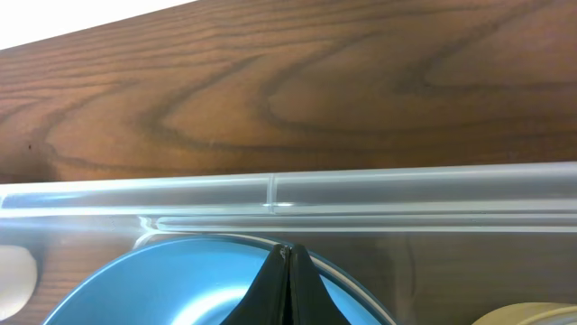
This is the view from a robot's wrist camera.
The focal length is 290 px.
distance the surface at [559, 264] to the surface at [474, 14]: 0.16 m.
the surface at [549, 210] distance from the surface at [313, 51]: 0.18 m.
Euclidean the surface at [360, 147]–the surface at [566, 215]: 0.12 m.
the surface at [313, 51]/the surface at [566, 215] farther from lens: The surface at [313, 51].
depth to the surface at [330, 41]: 0.22 m.
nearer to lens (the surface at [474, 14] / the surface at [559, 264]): The surface at [559, 264].
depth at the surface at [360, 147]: 0.20 m.
